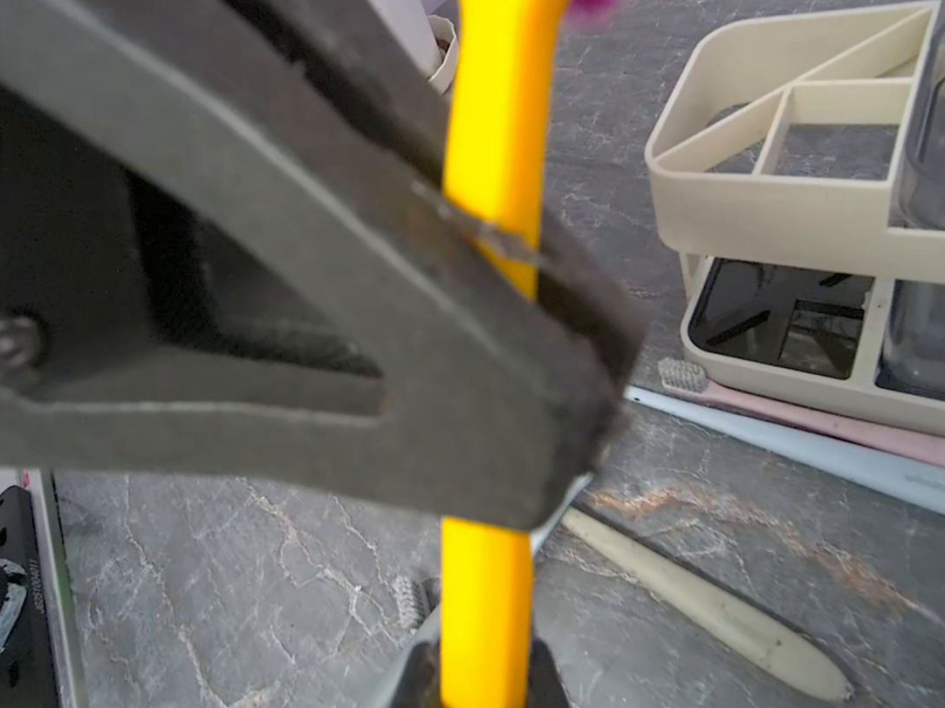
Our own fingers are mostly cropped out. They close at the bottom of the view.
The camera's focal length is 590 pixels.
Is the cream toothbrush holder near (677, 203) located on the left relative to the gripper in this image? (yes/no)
no
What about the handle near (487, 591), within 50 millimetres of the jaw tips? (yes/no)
yes
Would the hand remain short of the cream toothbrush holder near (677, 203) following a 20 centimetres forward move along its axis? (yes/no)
no
